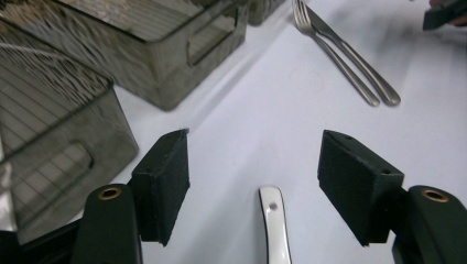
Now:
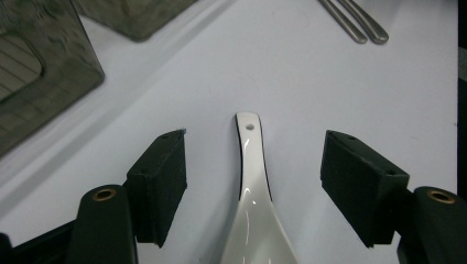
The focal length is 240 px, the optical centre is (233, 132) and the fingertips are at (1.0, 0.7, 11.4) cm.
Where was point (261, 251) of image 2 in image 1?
out of view
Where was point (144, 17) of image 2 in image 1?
[171, 84]
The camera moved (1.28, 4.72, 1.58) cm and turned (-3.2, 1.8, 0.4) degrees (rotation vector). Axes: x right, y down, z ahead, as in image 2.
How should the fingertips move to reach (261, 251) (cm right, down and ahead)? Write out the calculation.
Same point in image 1: out of view, so can't triangulate
Depth by eye ~ 12.5 cm
Right of the camera = (x - centre x) * depth / focal length = (261 - 233) * 12.5 / 240 = 1.5 cm
Down from the camera = (y - centre y) * depth / focal length = (251 - 132) * 12.5 / 240 = 6.2 cm
Offset = (right, down, depth) - fingertips = (1.5, 6.2, 12.5) - (1.0, 0.7, 11.4) = (0.5, 5.5, 1.1) cm
Is that point where the fingertips would close? no
